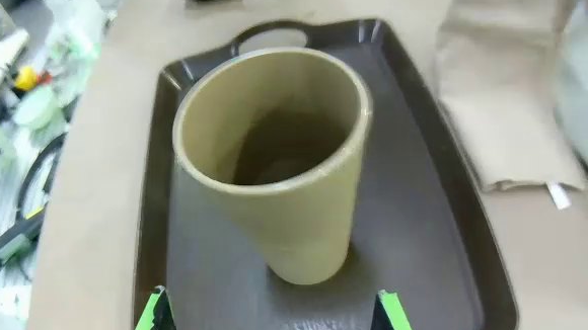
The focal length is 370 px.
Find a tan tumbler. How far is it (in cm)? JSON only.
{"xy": [271, 128], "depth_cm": 22.3}
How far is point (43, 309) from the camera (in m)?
0.32
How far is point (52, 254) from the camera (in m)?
0.35
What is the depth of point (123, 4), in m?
0.64
